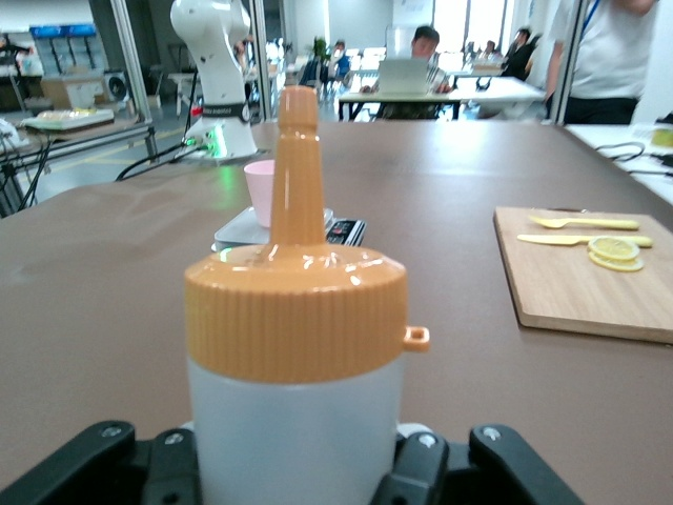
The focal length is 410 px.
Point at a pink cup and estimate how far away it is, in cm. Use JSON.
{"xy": [260, 170], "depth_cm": 58.3}
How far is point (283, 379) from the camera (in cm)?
7.5
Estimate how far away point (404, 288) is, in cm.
9.0
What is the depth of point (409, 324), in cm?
43.5
